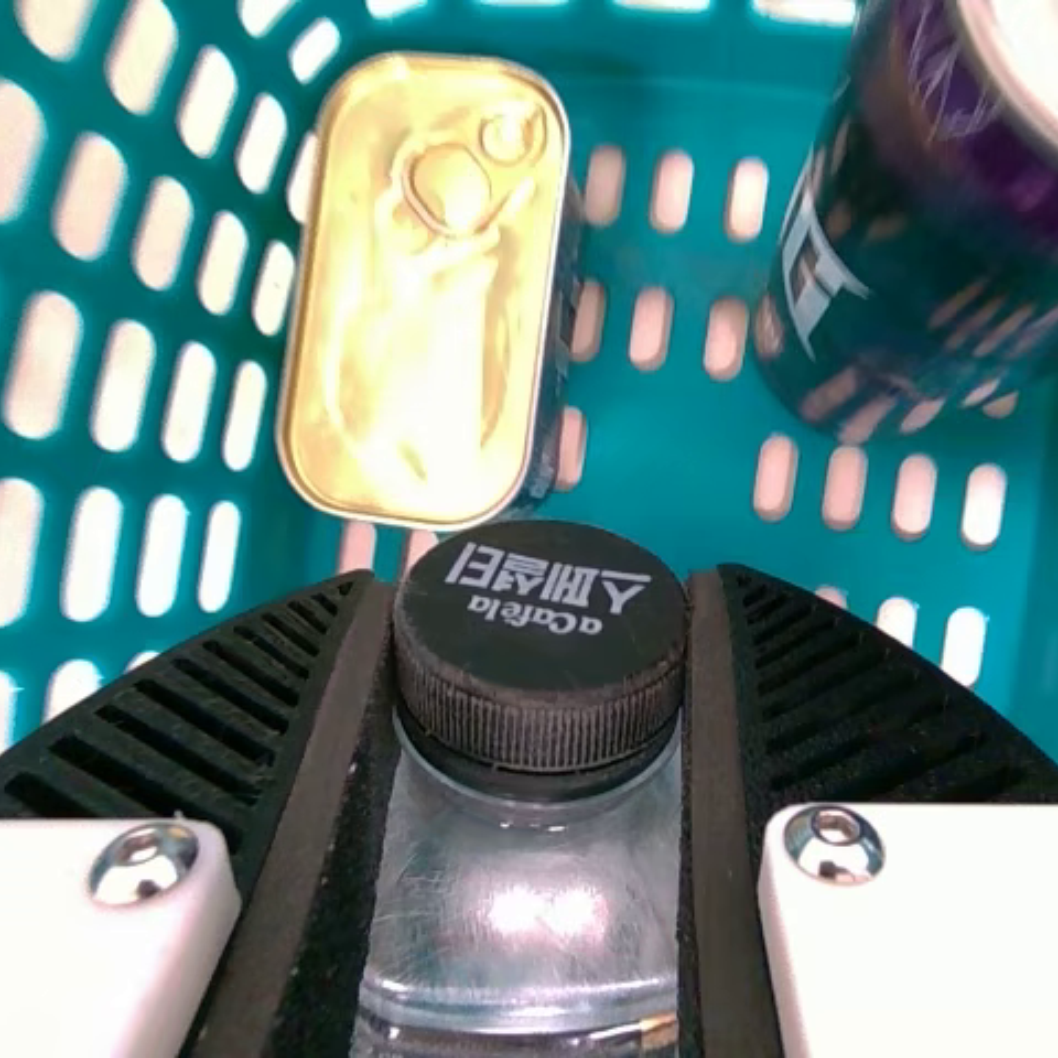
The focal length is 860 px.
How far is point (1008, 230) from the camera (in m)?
0.086
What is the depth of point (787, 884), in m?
0.064
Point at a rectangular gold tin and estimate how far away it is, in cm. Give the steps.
Location: (424, 289)
Edge pixels: (407, 525), (462, 57)
Size in the image = √((462 - 407)² + (525 - 57)²) = 471 px
True size ≈ 10.2 cm
Distance = focal length · true size / size in the image = 860 · 10.2 / 471 = 18.6 cm
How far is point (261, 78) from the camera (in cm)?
19.5
